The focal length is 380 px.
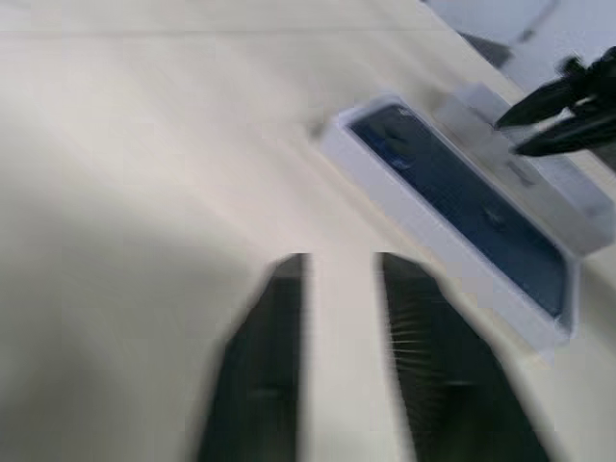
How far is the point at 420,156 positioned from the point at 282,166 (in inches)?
3.61

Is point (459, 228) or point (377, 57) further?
point (377, 57)

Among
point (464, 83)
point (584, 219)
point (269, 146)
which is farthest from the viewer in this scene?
point (464, 83)

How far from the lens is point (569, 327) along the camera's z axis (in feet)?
0.676

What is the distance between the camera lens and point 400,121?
9.95 inches

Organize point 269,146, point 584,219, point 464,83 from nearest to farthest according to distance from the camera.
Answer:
point 269,146 < point 584,219 < point 464,83

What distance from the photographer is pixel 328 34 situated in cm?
34.8

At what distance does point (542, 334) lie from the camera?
0.206 m

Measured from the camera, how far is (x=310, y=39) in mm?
319

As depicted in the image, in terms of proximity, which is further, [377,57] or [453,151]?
[377,57]

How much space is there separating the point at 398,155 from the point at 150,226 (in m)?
0.147

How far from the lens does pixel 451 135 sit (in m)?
0.334

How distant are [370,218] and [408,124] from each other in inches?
3.32

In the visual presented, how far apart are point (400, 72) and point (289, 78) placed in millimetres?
163

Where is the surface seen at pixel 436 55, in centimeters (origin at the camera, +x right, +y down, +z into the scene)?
(15.9, -22.4, 47.1)

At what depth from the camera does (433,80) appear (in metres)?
0.407

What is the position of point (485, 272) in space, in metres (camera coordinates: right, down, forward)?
(0.095, 0.021, 0.203)

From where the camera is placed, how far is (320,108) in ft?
0.848

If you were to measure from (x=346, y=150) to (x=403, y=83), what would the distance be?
190 mm

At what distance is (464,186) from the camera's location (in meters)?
0.245

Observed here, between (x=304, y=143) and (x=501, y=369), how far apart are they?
0.182m

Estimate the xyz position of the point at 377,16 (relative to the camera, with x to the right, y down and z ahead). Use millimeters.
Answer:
(82, -262, 452)

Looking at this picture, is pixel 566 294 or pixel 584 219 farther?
pixel 584 219
